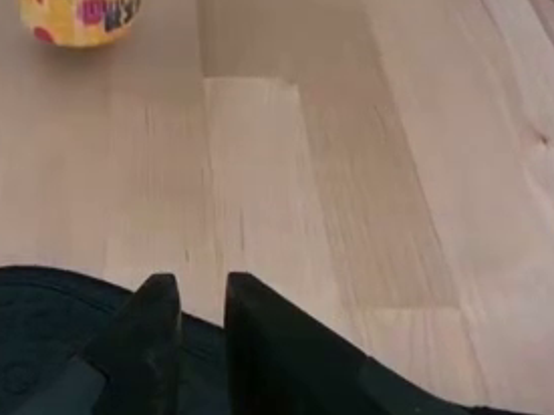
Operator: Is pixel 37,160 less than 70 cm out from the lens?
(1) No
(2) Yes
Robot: 2
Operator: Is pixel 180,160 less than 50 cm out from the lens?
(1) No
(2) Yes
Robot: 2
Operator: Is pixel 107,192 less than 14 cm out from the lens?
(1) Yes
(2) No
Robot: 2
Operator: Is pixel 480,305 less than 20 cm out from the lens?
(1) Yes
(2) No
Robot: 2
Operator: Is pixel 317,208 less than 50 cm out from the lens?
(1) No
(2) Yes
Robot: 2
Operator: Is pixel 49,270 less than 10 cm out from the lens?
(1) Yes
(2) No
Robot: 2
